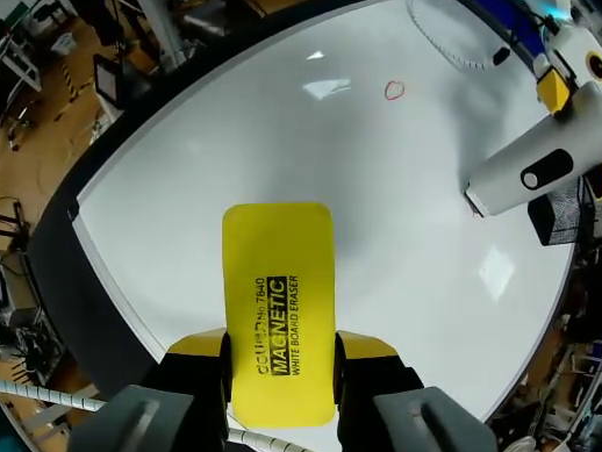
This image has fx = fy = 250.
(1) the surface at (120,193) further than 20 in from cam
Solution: No
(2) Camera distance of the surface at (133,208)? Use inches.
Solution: 7.9 in
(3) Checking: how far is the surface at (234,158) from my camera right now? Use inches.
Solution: 8.5 in
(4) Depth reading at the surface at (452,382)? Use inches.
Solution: 7.7 in
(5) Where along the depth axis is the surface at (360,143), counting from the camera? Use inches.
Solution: 8.9 in
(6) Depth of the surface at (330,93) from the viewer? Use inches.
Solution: 9.1 in
